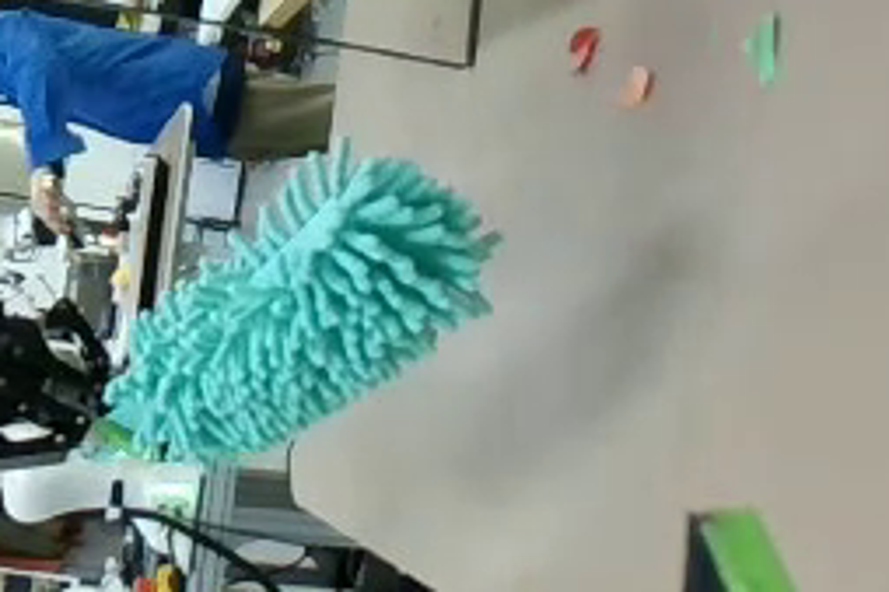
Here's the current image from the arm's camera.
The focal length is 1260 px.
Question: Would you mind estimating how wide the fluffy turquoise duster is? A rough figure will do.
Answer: 96 millimetres

